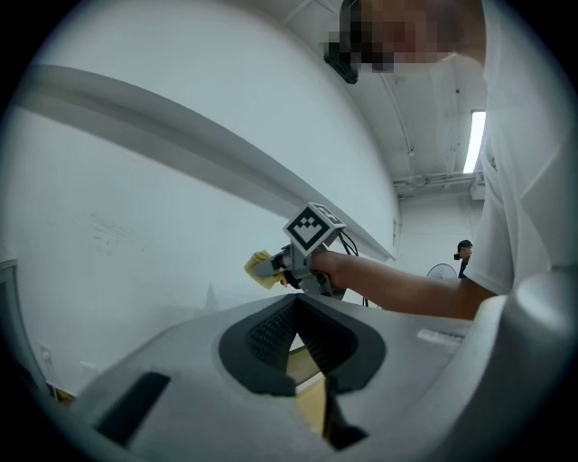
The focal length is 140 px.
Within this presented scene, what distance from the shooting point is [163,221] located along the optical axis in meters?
0.39

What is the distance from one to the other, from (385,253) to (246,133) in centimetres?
249.5

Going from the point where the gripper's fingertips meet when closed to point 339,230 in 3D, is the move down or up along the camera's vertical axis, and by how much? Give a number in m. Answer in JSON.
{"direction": "up", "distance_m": 0.053}

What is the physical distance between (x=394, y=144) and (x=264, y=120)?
243.7cm

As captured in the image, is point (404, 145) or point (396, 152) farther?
point (396, 152)

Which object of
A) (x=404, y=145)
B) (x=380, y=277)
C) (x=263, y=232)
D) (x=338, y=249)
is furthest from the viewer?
(x=404, y=145)

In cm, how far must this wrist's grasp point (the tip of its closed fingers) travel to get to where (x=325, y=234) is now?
10.8

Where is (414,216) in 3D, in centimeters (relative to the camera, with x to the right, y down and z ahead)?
(316.8, -36.9, 277.6)

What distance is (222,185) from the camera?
0.54 metres

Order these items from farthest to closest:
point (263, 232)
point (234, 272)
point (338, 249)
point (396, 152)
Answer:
1. point (396, 152)
2. point (338, 249)
3. point (263, 232)
4. point (234, 272)

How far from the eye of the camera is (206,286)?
0.48 metres

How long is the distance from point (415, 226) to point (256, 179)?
153.02 inches

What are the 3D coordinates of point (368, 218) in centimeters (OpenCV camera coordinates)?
(75.2, -11.3, 121.5)

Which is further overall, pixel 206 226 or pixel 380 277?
pixel 206 226

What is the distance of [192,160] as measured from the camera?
0.45 m

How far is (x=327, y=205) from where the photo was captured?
840mm

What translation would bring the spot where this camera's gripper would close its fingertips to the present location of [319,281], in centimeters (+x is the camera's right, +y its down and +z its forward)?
(4.0, 3.3, 10.8)

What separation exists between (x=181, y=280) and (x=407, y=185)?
400.7cm

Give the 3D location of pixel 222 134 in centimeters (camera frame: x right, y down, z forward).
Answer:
(-25.2, -35.6, 41.4)

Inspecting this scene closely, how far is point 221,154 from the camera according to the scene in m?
0.52

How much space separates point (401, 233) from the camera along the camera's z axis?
9.628 ft

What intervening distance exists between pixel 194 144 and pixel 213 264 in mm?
510

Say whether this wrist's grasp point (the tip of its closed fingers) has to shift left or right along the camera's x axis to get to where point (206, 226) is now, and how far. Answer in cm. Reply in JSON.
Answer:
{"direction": "left", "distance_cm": 34.5}

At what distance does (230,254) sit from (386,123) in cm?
252.5

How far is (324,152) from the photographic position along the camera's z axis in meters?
0.76

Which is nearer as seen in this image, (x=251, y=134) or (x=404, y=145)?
(x=251, y=134)

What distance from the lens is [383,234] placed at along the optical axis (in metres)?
1.68
